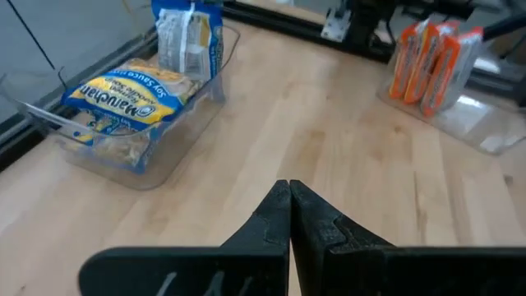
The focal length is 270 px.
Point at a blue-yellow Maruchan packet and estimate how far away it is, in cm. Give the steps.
Position in the image: (134, 99)
Edge pixels: (90, 153), (148, 64)
Size in the image = √((148 - 90)² + (153 - 64)²) = 106 px
Actual size ≈ 12.7 cm
Distance from the camera = focal length × actual size / size in the image = 270 × 12.7 / 106 = 32.3 cm
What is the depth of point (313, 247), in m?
0.069
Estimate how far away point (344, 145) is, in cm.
40.9
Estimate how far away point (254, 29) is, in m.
0.625
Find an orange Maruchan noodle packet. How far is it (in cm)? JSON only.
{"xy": [459, 54], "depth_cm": 41.5}
